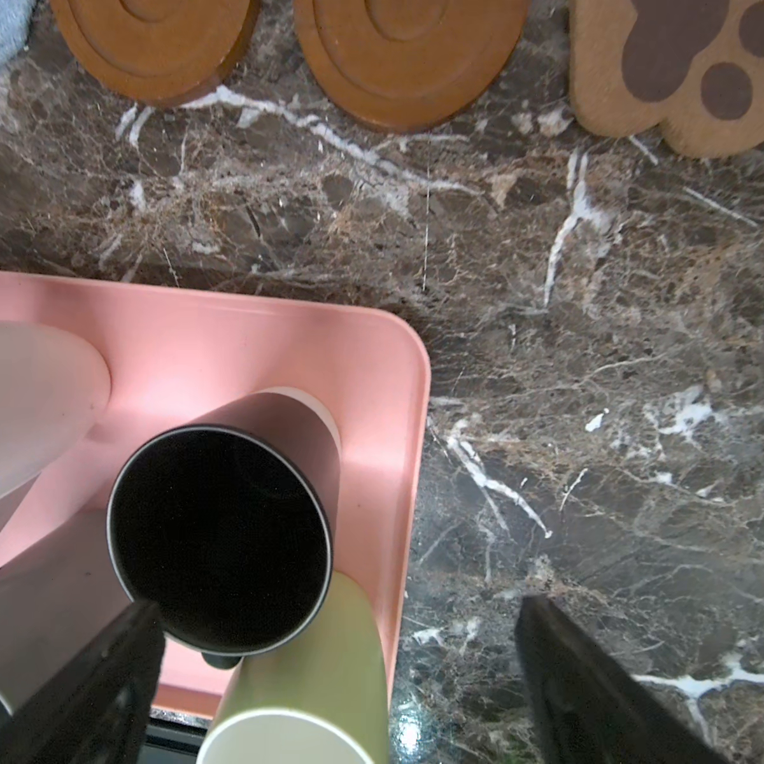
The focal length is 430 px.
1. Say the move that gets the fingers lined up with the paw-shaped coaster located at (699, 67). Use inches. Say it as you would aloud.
Right seven inches, up five inches
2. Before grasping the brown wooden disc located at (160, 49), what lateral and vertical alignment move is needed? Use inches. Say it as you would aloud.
Left three inches, up five inches
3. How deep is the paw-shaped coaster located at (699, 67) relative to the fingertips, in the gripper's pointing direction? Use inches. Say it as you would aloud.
Seven inches
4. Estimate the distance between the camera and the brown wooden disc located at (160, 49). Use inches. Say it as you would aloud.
Nine inches
